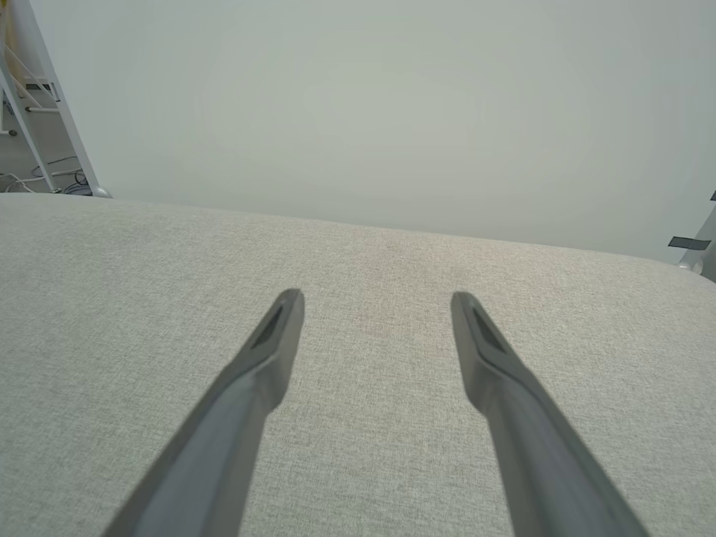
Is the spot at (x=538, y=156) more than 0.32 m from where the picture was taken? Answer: Yep
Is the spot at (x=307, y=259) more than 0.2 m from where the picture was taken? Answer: Yep
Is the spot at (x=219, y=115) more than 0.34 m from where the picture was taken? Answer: Yep
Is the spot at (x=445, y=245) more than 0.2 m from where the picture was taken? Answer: Yep
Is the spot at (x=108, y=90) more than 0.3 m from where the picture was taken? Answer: Yep
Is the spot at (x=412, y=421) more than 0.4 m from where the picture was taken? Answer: Nope
